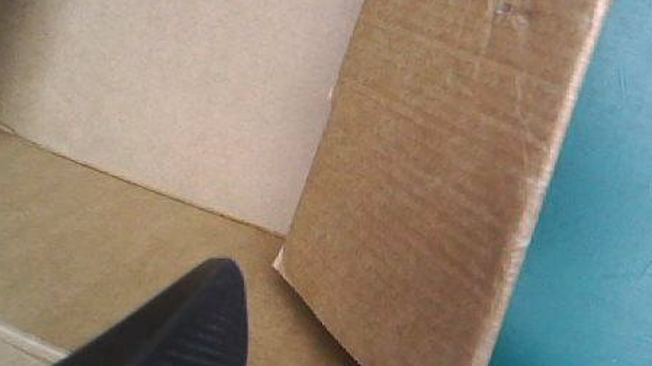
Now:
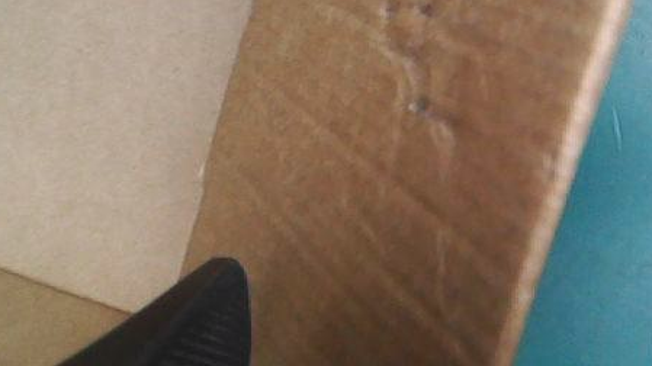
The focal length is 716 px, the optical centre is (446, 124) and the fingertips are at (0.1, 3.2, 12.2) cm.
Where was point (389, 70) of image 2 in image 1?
out of view
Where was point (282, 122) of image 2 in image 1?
[400, 45]
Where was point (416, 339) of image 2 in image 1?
[501, 141]
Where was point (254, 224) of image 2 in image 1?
[378, 113]
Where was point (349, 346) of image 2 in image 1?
[453, 160]
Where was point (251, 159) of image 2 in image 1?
[374, 74]
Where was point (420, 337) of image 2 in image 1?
[504, 139]
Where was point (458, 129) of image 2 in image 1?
[530, 16]
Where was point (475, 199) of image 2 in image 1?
[542, 51]
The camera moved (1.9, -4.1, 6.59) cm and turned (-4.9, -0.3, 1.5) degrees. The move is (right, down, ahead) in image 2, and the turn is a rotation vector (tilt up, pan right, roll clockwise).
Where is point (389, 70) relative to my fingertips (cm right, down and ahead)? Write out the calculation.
Same point in image 1: out of view, so can't triangulate
Estimated depth ≈ 12.2 cm
Right of the camera = (x - centre x) × depth / focal length = (389 - 446) × 12.2 / 716 = -1.0 cm
Down from the camera = (y - centre y) × depth / focal length = (70 - 124) × 12.2 / 716 = -0.9 cm
Offset = (right, down, depth) - fingertips = (-1.0, -0.9, 12.2) - (0.1, 3.2, 12.2) = (-1.1, -4.1, 0.0) cm
Would the fingertips close on that exact spot? no
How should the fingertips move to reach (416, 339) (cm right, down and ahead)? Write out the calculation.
Same point in image 1: (501, 141)
Lens distortion: small
Corrected for the turn = (501, 141) rotated by (4.9, 0.3, -1.5) degrees = (504, 78)
Shift in y = 78 - 339 = -261 px
Pixels from centre = 78 - 124 = -46 px
Depth = (focal length × move down - pixels from centre × move ahead) / shift = (716 × (-4.1) - (-46) × 6.59) / (-261) = (-2935.6 - (-303.14)) / (-261) = -2632.46 / (-261) = 10.1 cm
Right of the camera = (x - centre x) × depth / focal length = (416 - 446) × 10.1 / 716 = -0.4 cm
Down from the camera = (y - centre y) × depth / focal length = (339 - 124) × 10.1 / 716 = 3.0 cm
Offset = (right, down, depth) - fingertips = (-0.4, 3.0, 10.1) - (0.1, 3.2, 12.2) = (-0.5, -0.2, -2.1) cm
Would the fingertips close on that exact spot? yes
